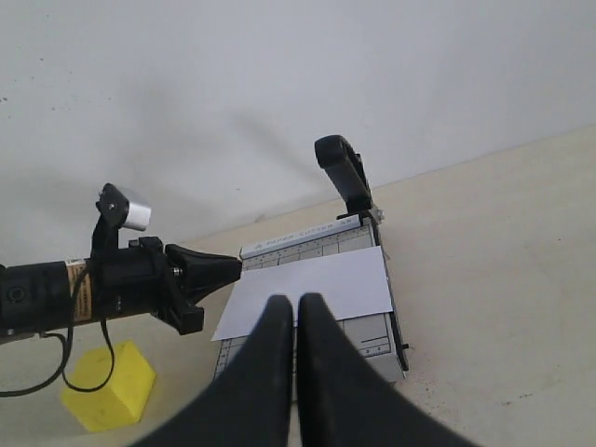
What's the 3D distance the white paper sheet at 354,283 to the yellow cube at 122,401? Roughly 26.1 cm.
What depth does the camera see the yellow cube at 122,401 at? Somewhere near 46.3 cm.
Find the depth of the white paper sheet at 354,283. 47.8 cm from the camera.
